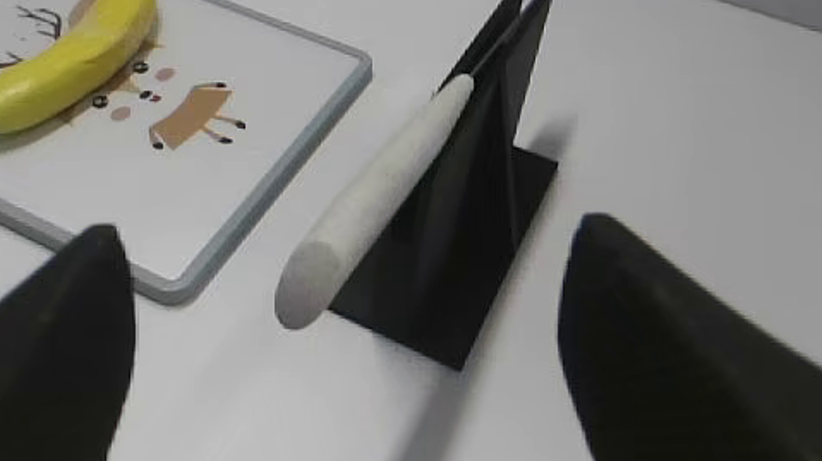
| the banana lateral offset (cm) | 17.1 to the left |
| the banana depth (cm) | 47.6 |
